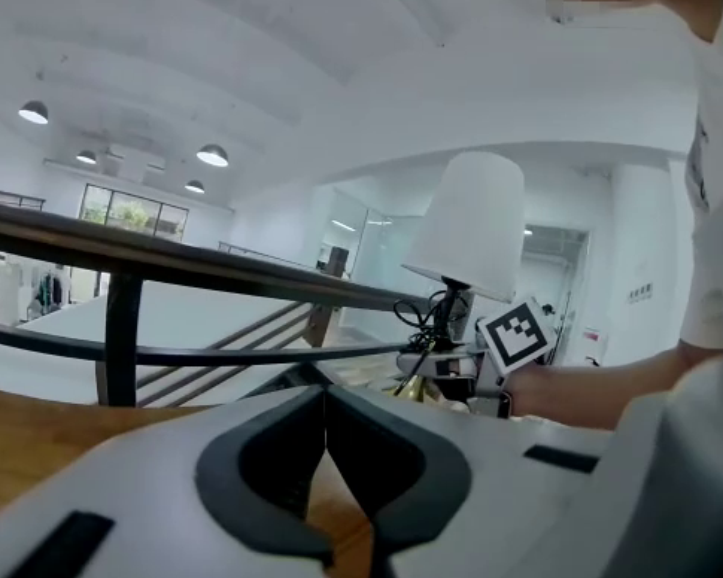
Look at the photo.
[INFO] larger camera distance the spot at (260, 388) or the spot at (294, 127): spot at (294, 127)
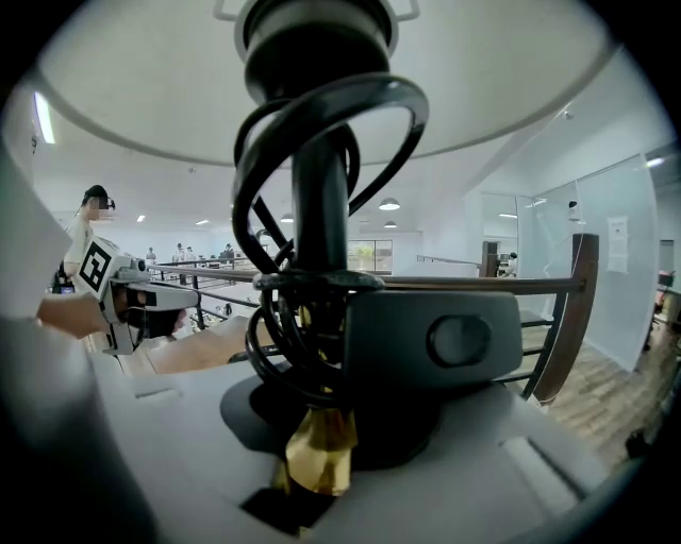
[INFO] larger camera distance the spot at (202, 328) or the spot at (443, 286): spot at (202, 328)
